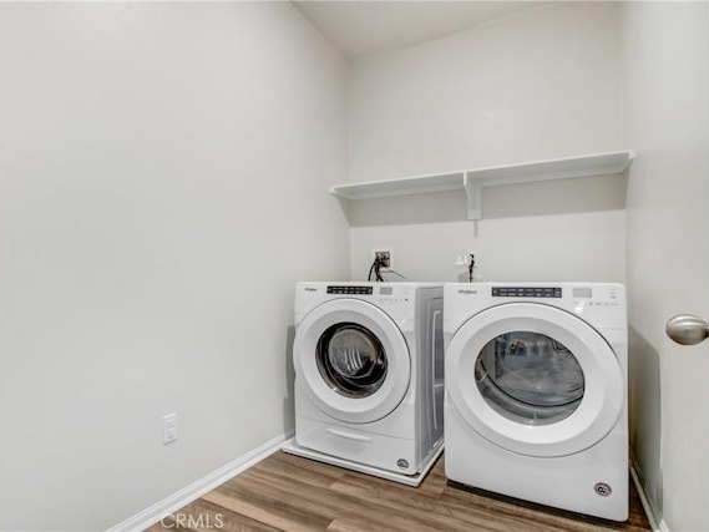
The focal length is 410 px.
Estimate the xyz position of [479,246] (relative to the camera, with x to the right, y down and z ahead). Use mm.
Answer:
(720, -116, 2399)

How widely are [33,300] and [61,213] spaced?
26cm

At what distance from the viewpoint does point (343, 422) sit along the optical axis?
1819 mm

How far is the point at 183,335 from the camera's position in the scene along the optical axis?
1.54 meters

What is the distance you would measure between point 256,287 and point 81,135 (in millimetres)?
909

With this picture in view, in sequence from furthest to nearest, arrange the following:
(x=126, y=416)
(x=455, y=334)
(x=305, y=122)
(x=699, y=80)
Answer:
(x=305, y=122), (x=455, y=334), (x=126, y=416), (x=699, y=80)

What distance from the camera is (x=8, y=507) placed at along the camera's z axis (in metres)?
1.06

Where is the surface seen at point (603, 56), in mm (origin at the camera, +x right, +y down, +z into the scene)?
(1283, -1080, 2150)

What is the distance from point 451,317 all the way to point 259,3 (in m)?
1.73

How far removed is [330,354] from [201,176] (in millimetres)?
975

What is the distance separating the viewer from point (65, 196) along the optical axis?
1188 mm

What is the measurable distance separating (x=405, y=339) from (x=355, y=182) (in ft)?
4.51

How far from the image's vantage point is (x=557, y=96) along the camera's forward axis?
2243mm

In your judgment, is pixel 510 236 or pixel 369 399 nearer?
pixel 369 399

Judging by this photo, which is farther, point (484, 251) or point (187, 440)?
point (484, 251)

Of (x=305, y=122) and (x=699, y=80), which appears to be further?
(x=305, y=122)

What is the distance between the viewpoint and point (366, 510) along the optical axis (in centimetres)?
148

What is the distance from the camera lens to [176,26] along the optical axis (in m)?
1.54

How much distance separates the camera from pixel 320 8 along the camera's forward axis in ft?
7.32

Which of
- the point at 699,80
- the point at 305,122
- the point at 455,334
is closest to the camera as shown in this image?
the point at 699,80

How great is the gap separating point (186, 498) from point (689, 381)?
166 centimetres

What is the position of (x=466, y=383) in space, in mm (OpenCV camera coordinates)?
(427, 447, 1580)

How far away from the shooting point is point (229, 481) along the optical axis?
65.8 inches
